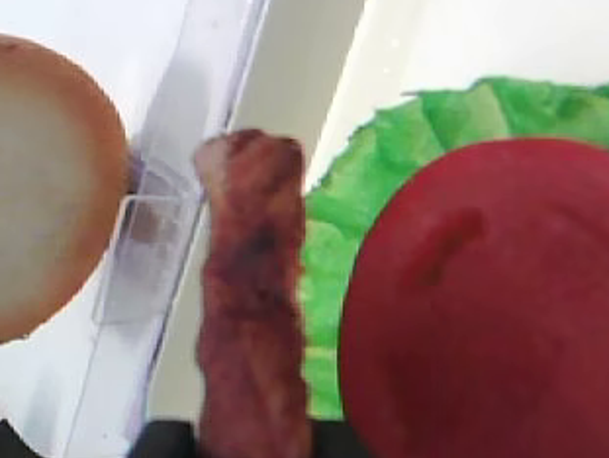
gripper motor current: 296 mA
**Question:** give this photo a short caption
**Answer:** bacon-like strip above sandwich pieces

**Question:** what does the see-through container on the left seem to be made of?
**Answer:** it looks like clear plastic.

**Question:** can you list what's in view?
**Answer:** there's a bun-like round piece, a clear container, a bacon-like strip, a leafy green piece that looks like lettuce, and a round red piece.

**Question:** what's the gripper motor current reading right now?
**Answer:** the gripper motor current is 296 mA.

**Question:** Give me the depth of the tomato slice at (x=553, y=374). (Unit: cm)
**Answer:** 16.3

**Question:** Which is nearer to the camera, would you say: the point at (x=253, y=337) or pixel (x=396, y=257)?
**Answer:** point at (x=253, y=337)

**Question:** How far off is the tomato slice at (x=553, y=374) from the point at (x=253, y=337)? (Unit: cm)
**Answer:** 7.4

